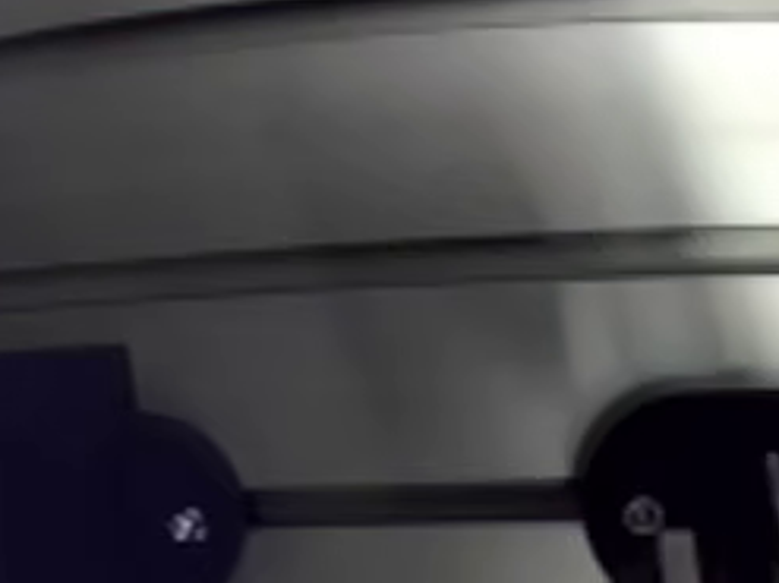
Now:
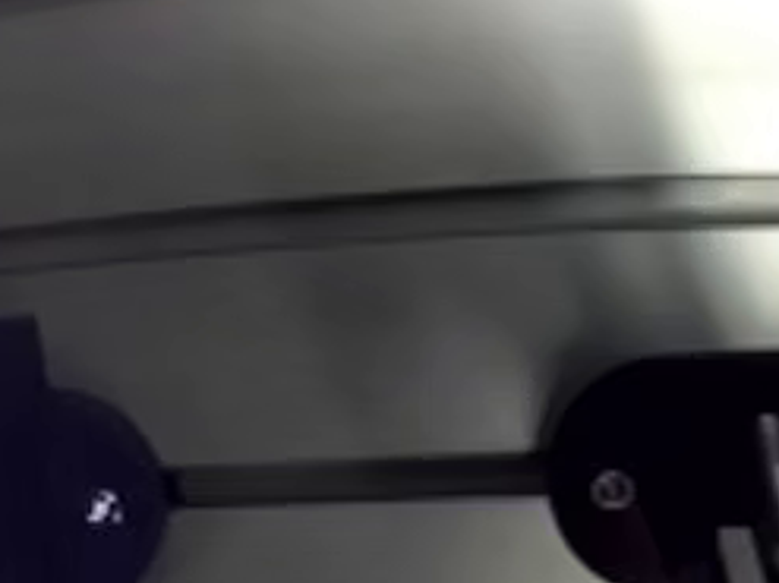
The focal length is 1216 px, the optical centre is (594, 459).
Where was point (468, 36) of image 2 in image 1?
[521, 98]
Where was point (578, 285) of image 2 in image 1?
[613, 326]
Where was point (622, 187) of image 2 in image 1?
[657, 237]
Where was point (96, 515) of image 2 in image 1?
[181, 533]
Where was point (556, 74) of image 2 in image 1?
[601, 133]
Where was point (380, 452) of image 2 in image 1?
[437, 478]
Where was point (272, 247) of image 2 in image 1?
[340, 289]
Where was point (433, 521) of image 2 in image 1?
[485, 543]
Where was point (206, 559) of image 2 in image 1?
[274, 574]
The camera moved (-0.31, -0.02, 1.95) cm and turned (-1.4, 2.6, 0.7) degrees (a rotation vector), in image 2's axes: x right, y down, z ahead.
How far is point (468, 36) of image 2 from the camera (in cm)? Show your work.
Same point in image 1: (521, 98)
Lens distortion: too large to triangulate
Depth by eye ~ 20.0 cm
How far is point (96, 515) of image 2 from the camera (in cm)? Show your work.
Same point in image 1: (181, 533)
Lens distortion: too large to triangulate
Depth by eye ~ 21.9 cm
